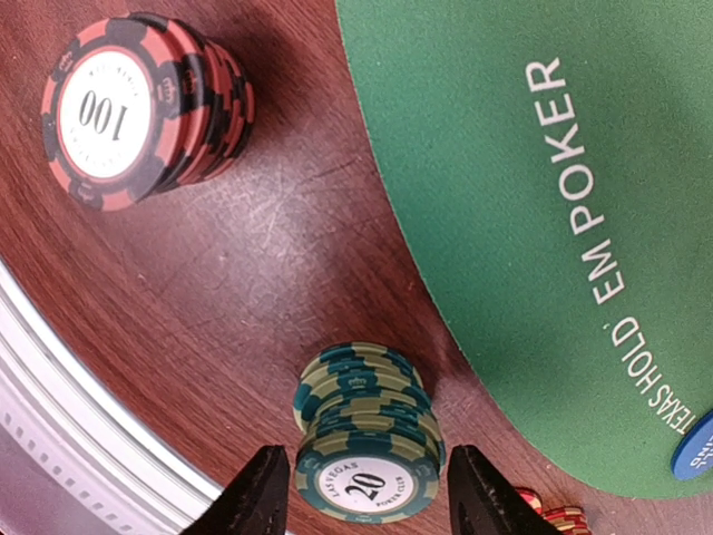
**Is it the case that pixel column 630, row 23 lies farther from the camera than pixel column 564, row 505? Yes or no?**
no

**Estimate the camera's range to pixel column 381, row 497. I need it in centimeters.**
8.5cm

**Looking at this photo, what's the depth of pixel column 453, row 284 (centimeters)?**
9.9cm

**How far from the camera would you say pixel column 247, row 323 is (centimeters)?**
11.0cm

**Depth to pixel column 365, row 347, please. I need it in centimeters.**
10.7cm

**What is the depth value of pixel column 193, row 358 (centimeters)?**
11.7cm

